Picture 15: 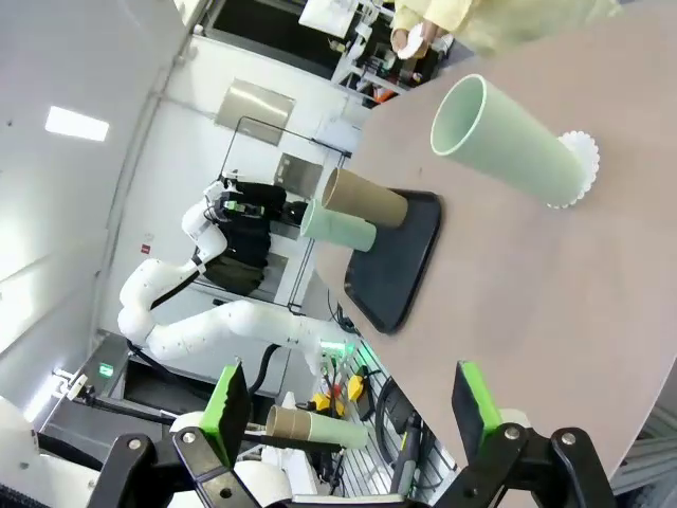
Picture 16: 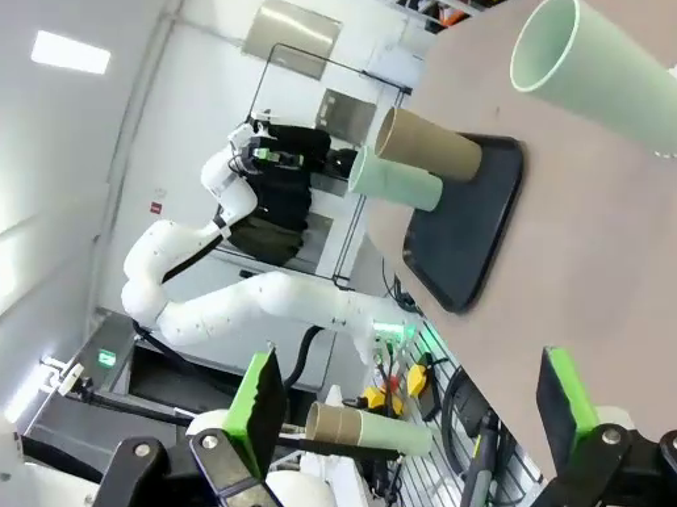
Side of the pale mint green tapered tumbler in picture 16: right.
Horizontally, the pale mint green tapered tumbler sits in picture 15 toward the right.
